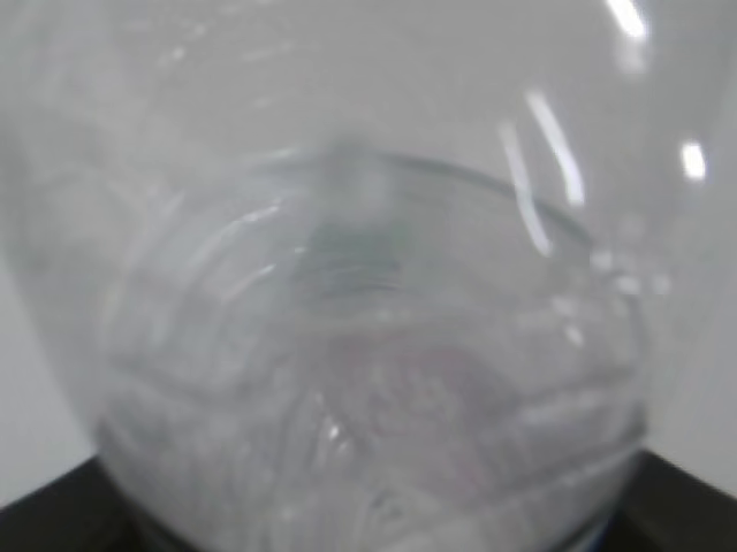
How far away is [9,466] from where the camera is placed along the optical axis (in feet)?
1.048

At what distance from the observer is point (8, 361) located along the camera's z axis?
0.350 metres
